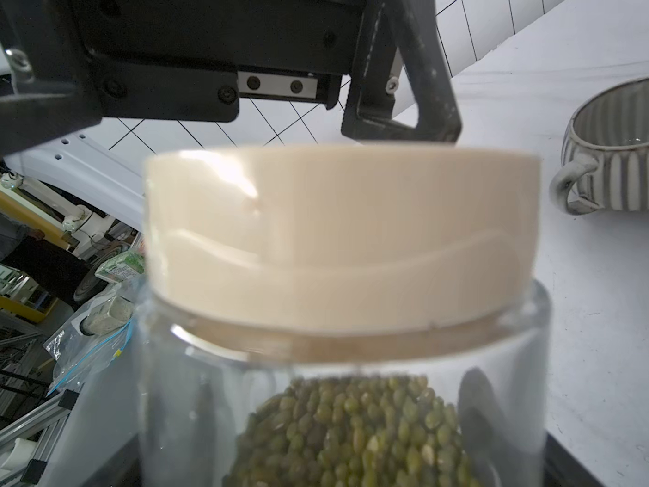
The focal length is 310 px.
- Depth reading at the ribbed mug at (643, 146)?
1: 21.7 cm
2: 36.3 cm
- 1
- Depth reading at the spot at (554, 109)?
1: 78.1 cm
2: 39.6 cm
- 2
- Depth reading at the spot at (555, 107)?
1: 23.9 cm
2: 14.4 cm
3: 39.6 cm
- 3
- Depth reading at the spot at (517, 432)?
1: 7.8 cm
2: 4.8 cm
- 1
